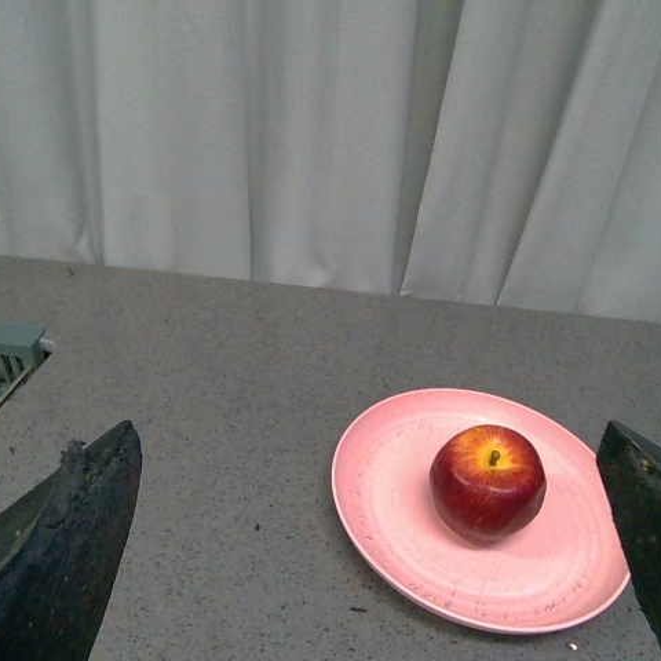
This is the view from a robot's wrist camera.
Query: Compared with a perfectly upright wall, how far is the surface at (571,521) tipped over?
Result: Approximately 83 deg.
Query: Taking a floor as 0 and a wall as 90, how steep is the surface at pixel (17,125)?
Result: Approximately 86 deg.
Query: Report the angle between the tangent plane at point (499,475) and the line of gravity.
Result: Approximately 78 deg.
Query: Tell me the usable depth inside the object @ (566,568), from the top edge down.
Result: Approximately 22 mm.
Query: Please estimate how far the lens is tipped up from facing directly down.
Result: Approximately 58 deg.
